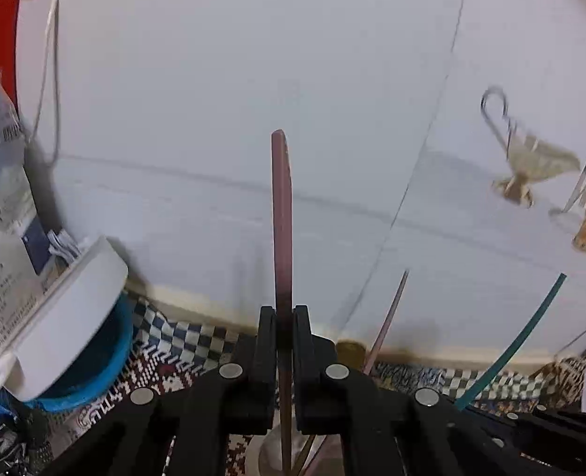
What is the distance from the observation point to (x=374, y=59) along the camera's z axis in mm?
158

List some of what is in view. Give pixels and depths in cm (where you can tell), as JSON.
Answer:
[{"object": "teal handle", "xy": [515, 349]}, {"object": "gravy boat", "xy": [529, 165]}, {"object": "white lidded tub", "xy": [65, 316], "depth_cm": 14.4}, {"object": "pink-handled utensil", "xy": [283, 222], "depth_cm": 10.6}]

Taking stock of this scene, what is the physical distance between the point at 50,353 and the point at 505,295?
0.421 m

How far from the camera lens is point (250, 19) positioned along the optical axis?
0.496 ft

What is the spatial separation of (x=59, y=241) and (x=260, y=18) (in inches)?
9.26

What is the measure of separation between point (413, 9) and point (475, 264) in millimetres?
225

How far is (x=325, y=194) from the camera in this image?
0.222m

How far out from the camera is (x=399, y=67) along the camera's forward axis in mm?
158

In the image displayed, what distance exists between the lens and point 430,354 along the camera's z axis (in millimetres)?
313

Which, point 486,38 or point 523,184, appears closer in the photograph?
point 486,38

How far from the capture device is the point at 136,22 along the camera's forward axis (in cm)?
15.1

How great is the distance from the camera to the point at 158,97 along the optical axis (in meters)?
0.189

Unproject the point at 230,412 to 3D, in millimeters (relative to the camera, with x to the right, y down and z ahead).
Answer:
(-16, 46, 66)

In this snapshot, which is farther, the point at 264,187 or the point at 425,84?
the point at 264,187

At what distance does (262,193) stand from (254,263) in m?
0.076

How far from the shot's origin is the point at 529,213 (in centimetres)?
19.7

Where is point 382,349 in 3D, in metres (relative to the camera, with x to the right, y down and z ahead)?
(0.108, 0.132, 0.316)

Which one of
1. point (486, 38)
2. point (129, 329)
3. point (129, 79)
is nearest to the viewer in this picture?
point (486, 38)
